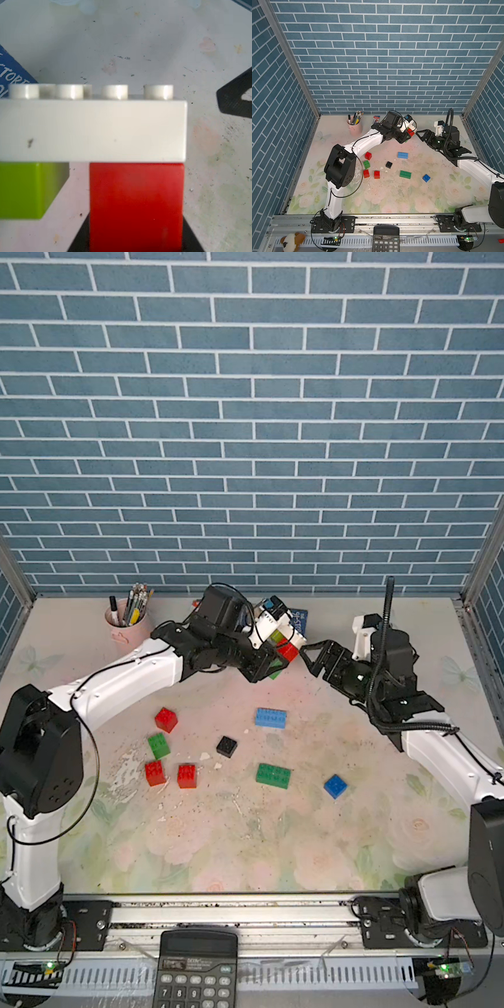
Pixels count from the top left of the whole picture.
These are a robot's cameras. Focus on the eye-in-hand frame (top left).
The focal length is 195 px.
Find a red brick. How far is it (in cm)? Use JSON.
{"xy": [135, 198], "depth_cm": 6.8}
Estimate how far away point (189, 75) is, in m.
0.334
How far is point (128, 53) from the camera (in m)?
0.331
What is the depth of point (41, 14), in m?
0.335
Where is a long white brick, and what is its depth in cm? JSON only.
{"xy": [88, 129], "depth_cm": 6.5}
